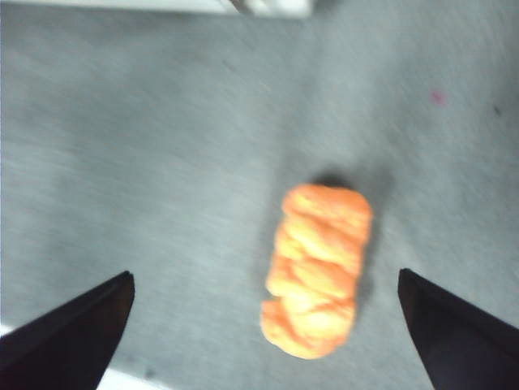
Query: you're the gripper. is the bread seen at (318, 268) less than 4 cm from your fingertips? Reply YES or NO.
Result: NO
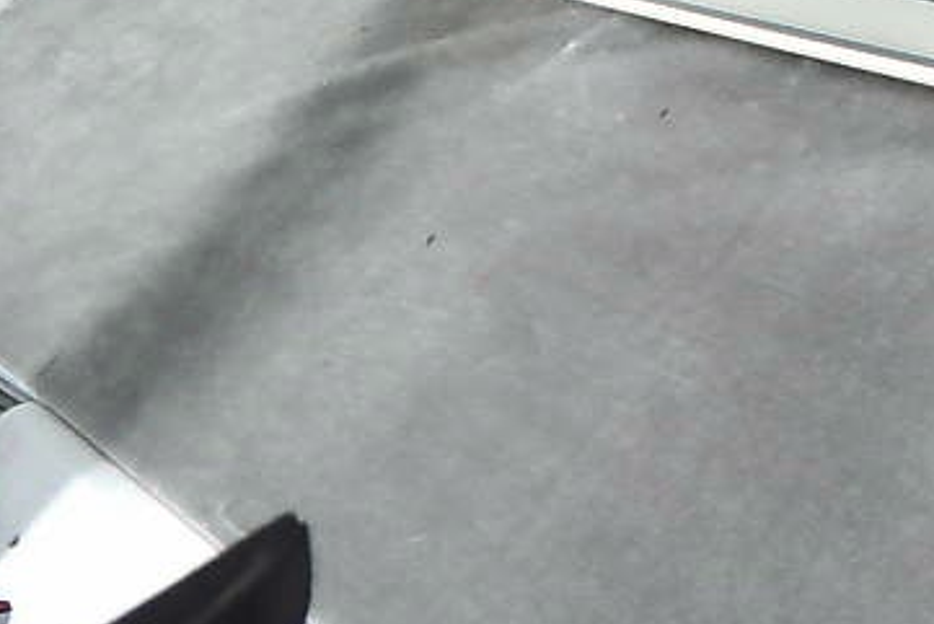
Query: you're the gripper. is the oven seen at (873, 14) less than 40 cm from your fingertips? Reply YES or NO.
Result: YES
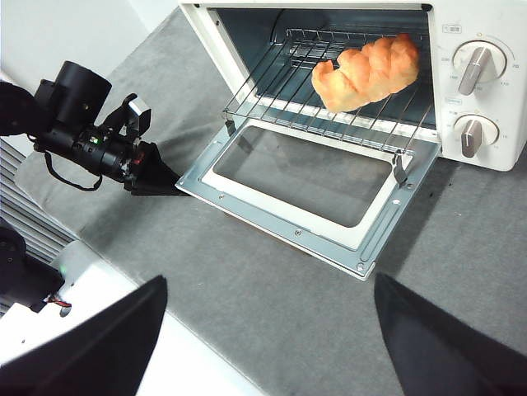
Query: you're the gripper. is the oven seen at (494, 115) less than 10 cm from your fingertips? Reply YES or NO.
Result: NO
